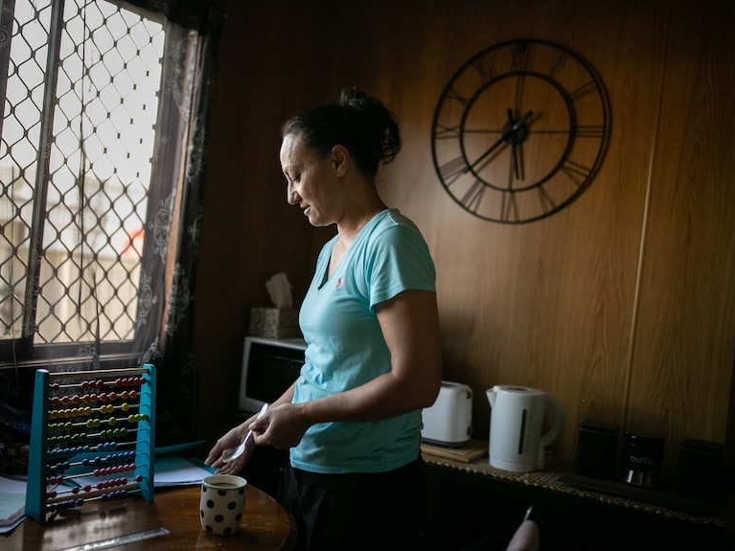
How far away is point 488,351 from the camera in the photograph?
2810 mm

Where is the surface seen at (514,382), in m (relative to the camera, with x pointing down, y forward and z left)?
(0.42, 2.75, -0.58)

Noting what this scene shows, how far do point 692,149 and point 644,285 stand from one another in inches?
19.8

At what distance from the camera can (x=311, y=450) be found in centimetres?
137

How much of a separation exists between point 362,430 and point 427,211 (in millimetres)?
1784

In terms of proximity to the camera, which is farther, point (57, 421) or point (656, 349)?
point (656, 349)

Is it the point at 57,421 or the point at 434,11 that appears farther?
the point at 434,11

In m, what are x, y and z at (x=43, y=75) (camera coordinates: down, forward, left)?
(-0.59, 2.08, 0.96)

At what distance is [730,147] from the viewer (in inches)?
94.2

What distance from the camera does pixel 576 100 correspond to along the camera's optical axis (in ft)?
8.78

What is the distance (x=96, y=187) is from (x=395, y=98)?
1406mm

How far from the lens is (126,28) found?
7.63 feet

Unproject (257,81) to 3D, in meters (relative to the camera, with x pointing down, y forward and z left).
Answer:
(-0.81, 2.92, 0.46)

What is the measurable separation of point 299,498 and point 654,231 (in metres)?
1.72

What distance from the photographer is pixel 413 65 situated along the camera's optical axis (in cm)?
307

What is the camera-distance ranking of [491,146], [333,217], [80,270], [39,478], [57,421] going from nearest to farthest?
[39,478] → [333,217] → [57,421] → [80,270] → [491,146]

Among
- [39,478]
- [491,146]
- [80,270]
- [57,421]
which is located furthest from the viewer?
[491,146]

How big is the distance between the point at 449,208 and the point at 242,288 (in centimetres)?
93

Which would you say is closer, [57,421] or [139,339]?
[57,421]

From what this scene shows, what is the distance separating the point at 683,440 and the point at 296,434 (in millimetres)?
1655

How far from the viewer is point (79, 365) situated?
2238mm

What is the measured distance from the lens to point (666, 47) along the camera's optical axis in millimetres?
2519

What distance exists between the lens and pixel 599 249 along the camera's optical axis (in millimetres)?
2614
